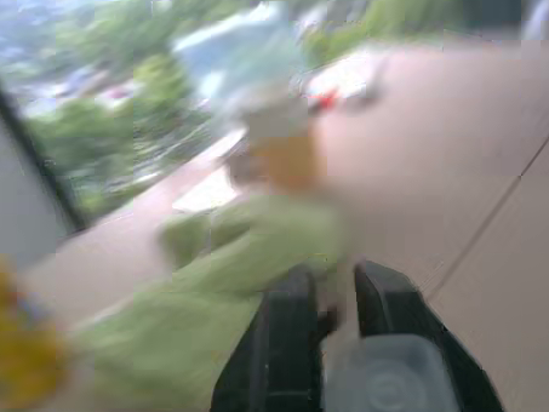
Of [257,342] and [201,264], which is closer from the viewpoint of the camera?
[257,342]

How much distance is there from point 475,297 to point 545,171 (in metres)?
0.156

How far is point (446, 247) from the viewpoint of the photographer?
0.330m

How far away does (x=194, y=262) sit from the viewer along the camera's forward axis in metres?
0.316

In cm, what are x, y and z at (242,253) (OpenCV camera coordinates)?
(-2.0, 3.1, 30.4)

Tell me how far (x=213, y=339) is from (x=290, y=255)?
0.074 metres

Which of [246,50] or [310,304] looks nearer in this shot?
[310,304]

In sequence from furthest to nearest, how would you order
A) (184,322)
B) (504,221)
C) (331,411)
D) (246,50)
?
1. (246,50)
2. (504,221)
3. (184,322)
4. (331,411)

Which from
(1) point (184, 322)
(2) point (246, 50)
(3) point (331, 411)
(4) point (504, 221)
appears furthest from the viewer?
(2) point (246, 50)

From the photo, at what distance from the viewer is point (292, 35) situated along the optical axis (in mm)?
856

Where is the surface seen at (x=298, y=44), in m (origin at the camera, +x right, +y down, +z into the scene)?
(0.043, -0.284, 0.860)

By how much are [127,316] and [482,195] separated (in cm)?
27.5

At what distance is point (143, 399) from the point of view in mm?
277

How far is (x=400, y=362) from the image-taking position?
0.063 m

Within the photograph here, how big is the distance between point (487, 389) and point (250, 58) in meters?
0.816

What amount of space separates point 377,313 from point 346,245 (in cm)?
28.1

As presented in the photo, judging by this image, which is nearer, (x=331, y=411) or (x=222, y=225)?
(x=331, y=411)

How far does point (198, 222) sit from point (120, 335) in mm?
118

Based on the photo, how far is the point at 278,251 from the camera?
30.3 centimetres

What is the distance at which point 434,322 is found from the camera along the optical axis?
7.3 centimetres

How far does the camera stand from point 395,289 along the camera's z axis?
7.9 cm

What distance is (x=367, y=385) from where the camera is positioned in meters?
0.061

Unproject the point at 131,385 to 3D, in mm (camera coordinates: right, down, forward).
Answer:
(-87, 110, 286)
